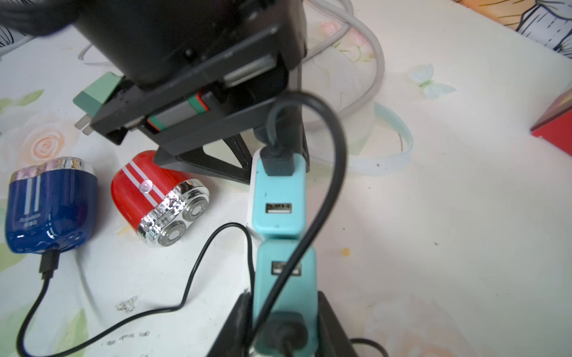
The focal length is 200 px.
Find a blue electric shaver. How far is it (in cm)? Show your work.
Position in the image: (49, 210)
Opposite edges: (50, 250), (52, 159)
Span in pixels = sqrt((52 - 50)^2 + (250 - 159)^2) = 91 px
True span: about 6.6 cm
Depth = focal length * true span / span in pixels = 200 * 6.6 / 91 = 14.5 cm
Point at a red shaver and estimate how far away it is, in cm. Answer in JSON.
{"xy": [157, 200], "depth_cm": 14.4}
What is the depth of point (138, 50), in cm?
6.5
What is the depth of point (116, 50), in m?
0.066
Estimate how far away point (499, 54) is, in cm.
21.8
